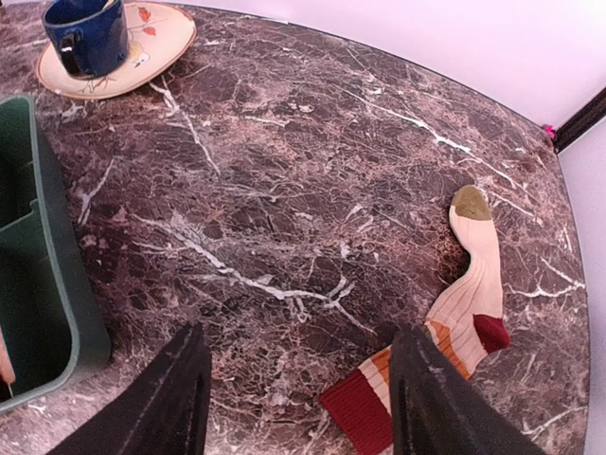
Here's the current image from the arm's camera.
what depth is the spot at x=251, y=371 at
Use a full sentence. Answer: Along the camera's viewing axis, the spot at x=251, y=371 is 22.9 cm out.
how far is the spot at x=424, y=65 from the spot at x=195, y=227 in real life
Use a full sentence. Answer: Going straight from the spot at x=195, y=227 to the spot at x=424, y=65 covers 43.3 cm.
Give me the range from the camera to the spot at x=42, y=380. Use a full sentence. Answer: From where the picture was taken, the spot at x=42, y=380 is about 16.4 cm away.
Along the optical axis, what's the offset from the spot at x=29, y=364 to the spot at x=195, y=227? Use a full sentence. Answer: Along the viewing axis, the spot at x=195, y=227 lies beyond the spot at x=29, y=364 by 10.7 cm.
